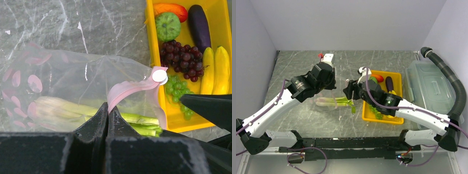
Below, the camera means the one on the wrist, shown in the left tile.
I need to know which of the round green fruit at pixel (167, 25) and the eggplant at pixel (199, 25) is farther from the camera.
the eggplant
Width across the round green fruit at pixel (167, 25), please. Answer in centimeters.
6.0 centimeters
